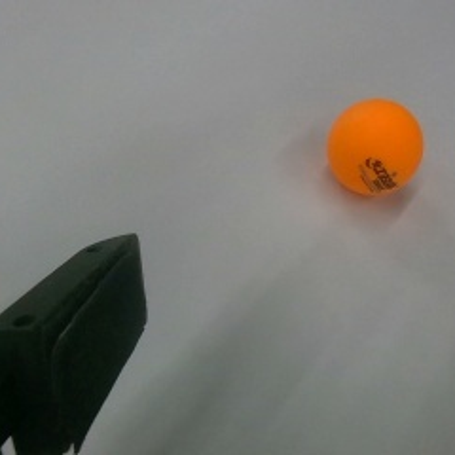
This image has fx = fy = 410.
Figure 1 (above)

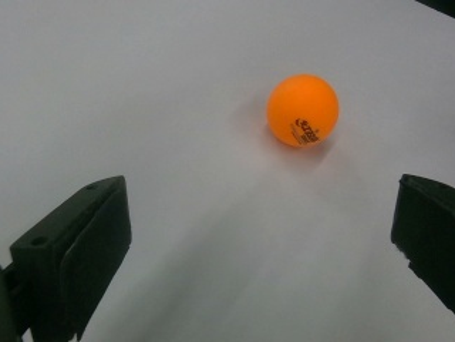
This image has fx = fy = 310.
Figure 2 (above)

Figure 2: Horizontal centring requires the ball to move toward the left.
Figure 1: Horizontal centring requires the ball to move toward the left.
